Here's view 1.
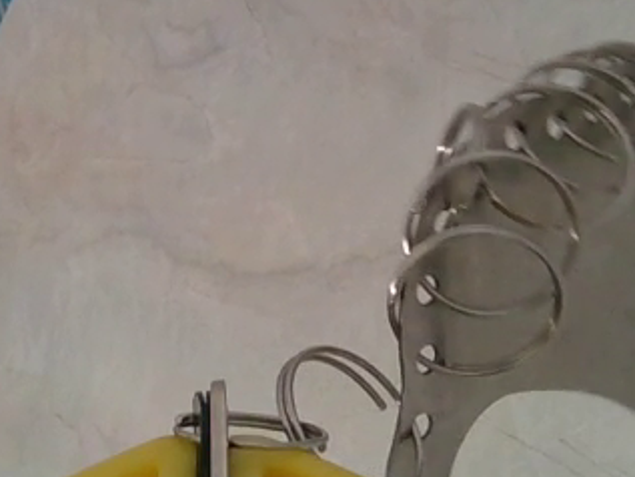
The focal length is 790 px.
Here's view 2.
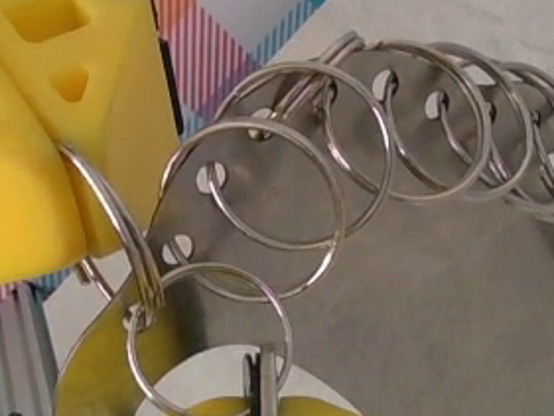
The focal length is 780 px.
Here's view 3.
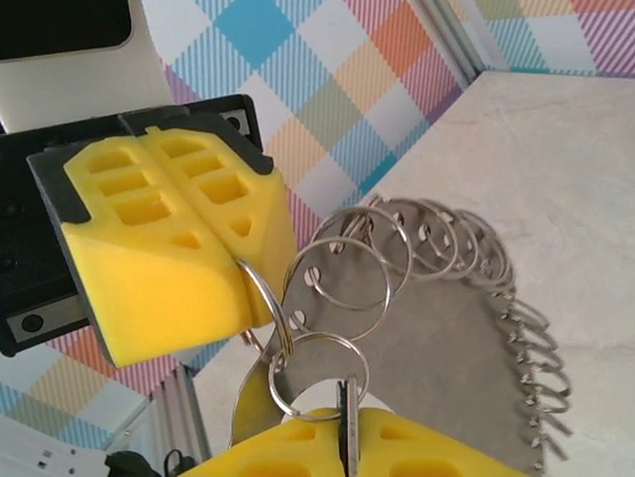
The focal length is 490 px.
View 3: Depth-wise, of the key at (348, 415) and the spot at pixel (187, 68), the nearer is the key at (348, 415).
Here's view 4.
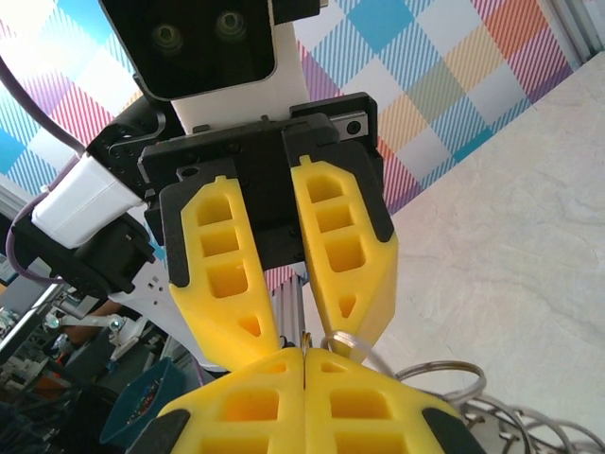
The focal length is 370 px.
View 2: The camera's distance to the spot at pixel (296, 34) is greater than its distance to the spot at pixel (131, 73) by 66.7 cm.
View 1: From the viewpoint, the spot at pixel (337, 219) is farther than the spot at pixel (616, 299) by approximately 8.7 cm.
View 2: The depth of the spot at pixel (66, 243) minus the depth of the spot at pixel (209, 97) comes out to -74.9 cm.
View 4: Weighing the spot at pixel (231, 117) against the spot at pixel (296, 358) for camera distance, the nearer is the spot at pixel (296, 358).
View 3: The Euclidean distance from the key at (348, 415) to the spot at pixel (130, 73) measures 11.7 cm.
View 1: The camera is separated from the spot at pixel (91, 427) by 43.3 cm.
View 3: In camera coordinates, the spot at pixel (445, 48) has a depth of 83.4 cm.
